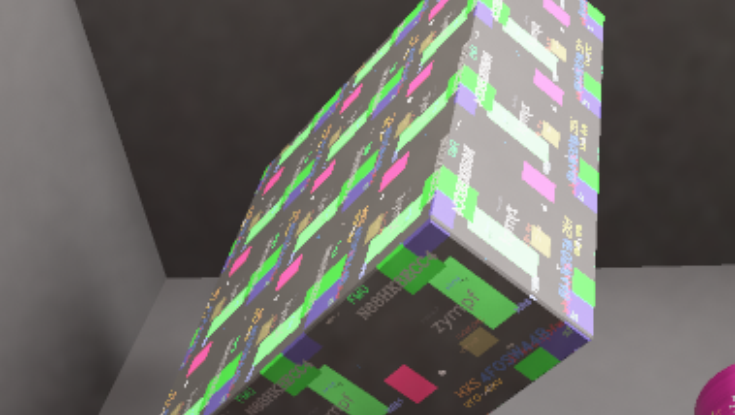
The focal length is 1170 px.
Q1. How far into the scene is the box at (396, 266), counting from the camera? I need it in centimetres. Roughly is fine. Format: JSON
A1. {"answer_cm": 32}

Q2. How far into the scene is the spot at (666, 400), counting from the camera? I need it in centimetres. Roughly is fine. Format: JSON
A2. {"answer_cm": 54}

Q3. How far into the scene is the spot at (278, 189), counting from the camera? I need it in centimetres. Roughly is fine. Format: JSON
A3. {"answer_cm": 51}

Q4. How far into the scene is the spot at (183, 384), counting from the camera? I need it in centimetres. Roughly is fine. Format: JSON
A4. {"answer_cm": 43}

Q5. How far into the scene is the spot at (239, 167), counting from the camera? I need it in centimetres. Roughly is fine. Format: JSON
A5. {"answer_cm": 64}

